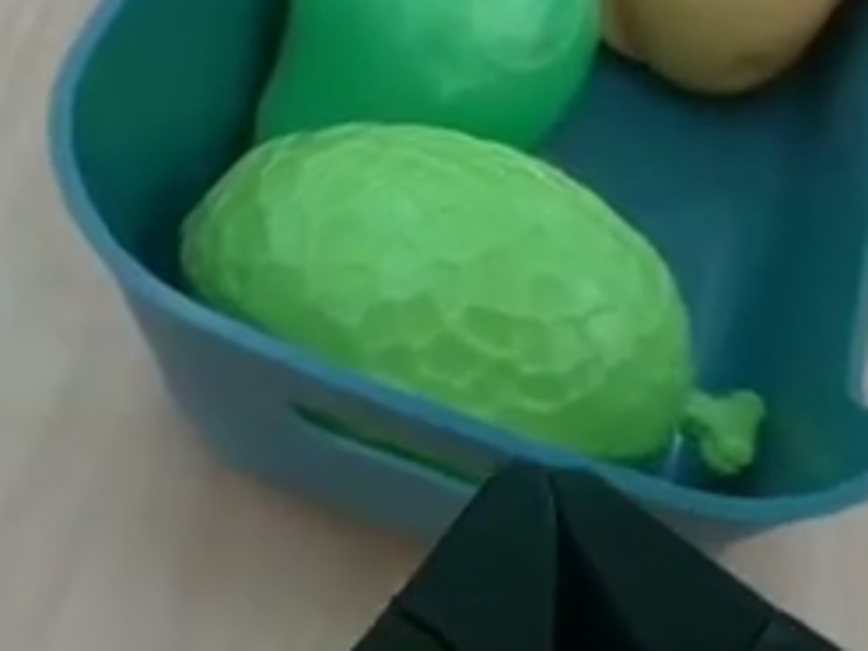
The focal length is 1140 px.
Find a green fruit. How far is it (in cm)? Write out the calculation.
Location: (393, 243)
Edges: (223, 180), (691, 358)
Apparent size = √((691 − 223)² + (358 − 180)²) = 501 px
Physical size ≈ 6.5 cm
Depth = focal length × physical size / apparent size = 1140 × 6.5 / 501 = 14.8 cm
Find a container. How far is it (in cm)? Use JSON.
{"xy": [750, 180], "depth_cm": 20.3}
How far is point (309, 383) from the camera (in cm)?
12.1
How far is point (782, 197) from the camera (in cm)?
19.7
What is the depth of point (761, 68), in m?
0.199
